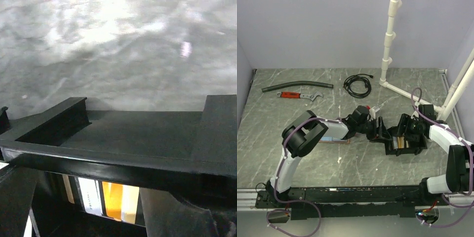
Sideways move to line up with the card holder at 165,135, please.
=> 40 millimetres to the right
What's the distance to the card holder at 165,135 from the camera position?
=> 115 millimetres
